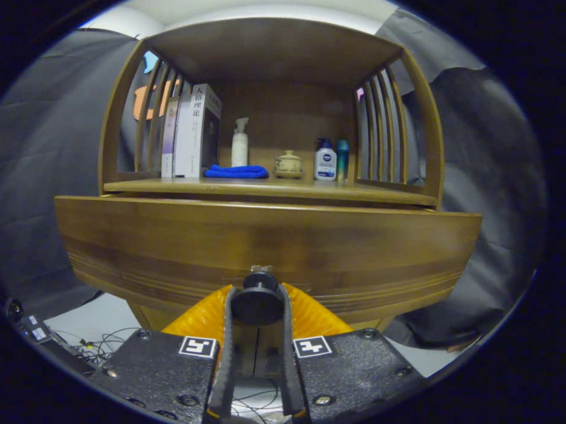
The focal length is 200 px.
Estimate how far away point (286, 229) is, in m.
0.14
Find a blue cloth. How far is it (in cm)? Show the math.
Pixel: (245, 171)
Edges: (205, 171), (267, 172)
Size in the image = √((267 − 205)² + (172 − 171)²) = 62 px
True size ≈ 13.9 cm
Distance from the camera = focal length × true size ÷ size in the image = 200 × 13.9 ÷ 62 = 44.8 cm
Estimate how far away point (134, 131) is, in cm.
86.0
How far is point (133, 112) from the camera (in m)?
0.82
